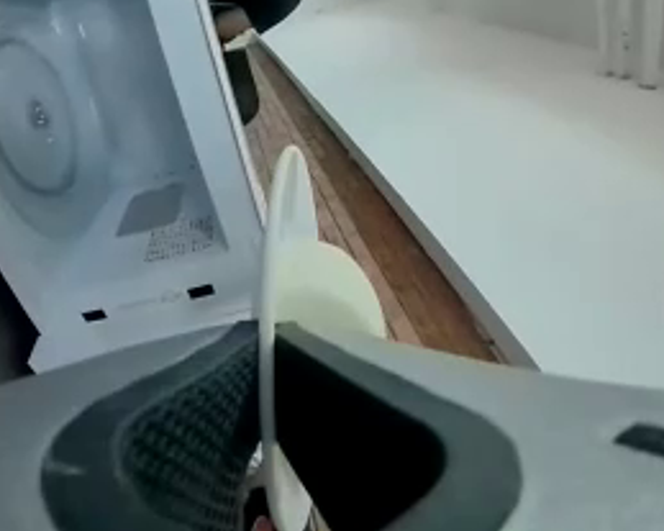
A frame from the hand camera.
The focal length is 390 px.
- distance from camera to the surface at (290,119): 219.2cm.
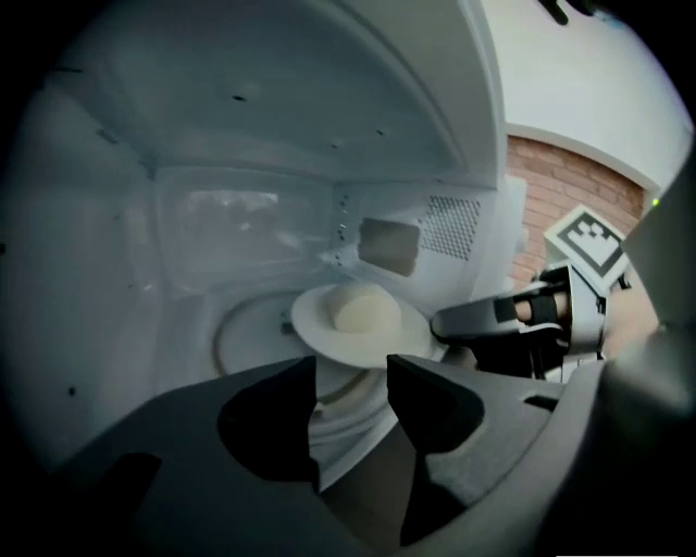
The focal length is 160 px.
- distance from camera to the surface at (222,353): 10.7cm.
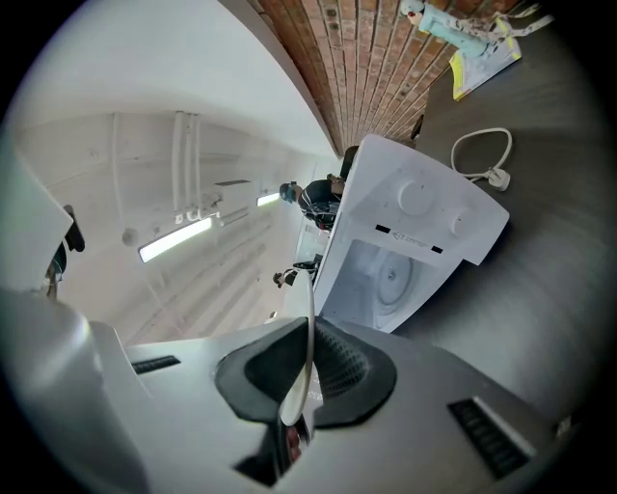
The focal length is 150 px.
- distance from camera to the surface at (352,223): 21.6cm.
